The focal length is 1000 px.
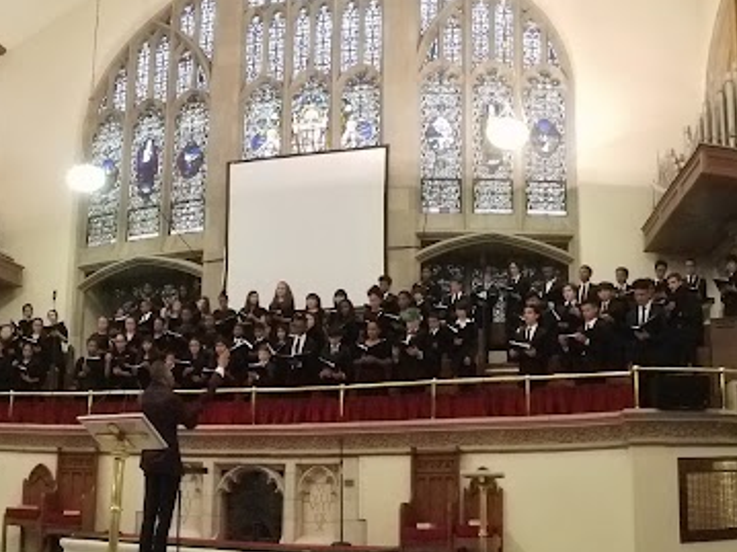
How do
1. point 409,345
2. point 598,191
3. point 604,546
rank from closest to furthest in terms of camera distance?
point 604,546, point 409,345, point 598,191

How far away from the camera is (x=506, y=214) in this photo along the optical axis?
14.6 metres

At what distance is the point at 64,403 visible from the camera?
40.3 feet

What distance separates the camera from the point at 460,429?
32.6ft

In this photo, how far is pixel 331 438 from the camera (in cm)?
1051

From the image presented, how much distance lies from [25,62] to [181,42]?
2.80 metres

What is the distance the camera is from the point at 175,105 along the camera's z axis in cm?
1643

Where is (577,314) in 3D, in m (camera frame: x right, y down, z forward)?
(2.17, 0.40, 10.34)

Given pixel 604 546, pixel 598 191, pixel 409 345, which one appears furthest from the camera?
pixel 598 191

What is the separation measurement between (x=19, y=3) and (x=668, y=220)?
11.0 m

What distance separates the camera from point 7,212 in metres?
16.6

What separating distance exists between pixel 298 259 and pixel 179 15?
208 inches

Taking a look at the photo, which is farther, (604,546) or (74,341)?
(74,341)

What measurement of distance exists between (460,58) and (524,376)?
7009 mm

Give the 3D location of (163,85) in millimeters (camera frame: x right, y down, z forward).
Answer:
(-3414, -3179, 16642)

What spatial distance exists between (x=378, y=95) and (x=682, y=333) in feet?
23.3

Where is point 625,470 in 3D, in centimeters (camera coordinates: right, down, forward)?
(232, 176, 903)

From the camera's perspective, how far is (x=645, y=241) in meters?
13.5

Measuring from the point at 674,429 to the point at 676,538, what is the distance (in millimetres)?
953

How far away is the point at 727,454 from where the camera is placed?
9.17 meters

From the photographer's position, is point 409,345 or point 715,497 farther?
point 409,345

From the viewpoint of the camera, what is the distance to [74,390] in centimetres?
1245
